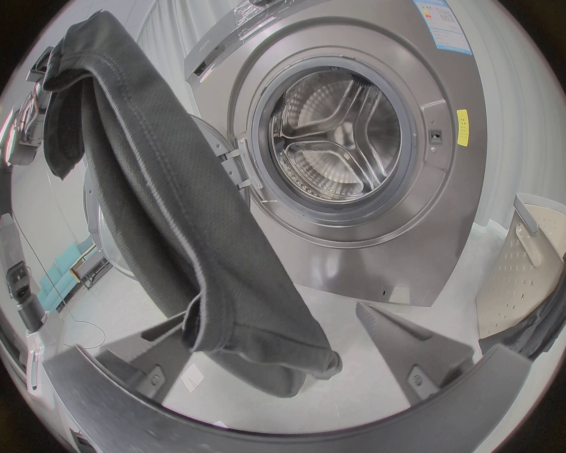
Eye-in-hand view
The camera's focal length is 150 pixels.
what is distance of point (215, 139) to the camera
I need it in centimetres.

Around 28.8 centimetres.

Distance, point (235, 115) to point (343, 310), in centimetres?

Around 61.4 centimetres.

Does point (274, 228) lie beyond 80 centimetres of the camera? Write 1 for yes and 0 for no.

0

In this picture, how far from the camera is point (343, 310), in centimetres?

Around 42.2 centimetres.

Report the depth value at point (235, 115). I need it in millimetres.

Around 295 millimetres.

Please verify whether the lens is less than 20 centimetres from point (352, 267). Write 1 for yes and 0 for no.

0

